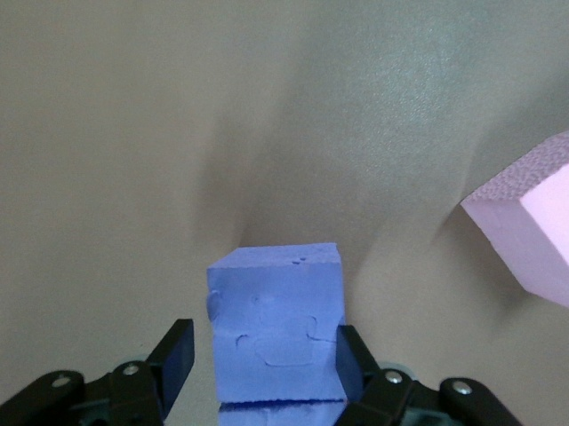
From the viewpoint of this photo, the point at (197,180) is 21 cm away.
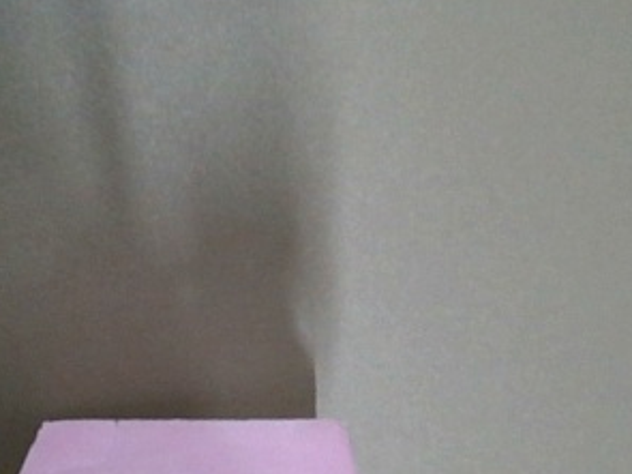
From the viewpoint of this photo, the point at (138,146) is 16 cm away.
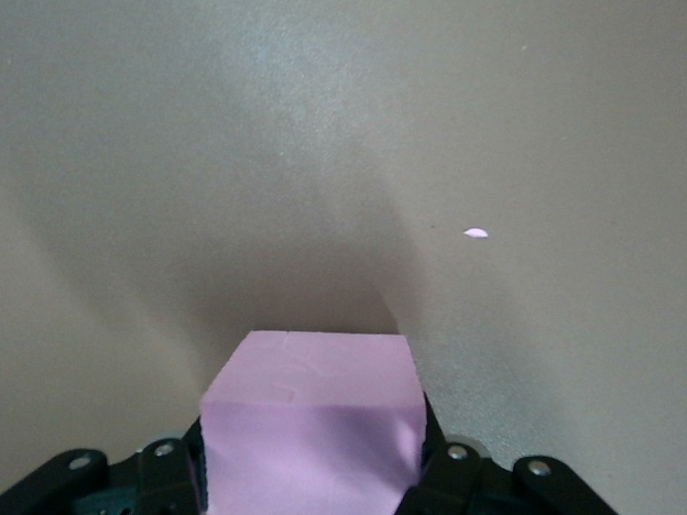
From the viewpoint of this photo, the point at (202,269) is 18 cm away.
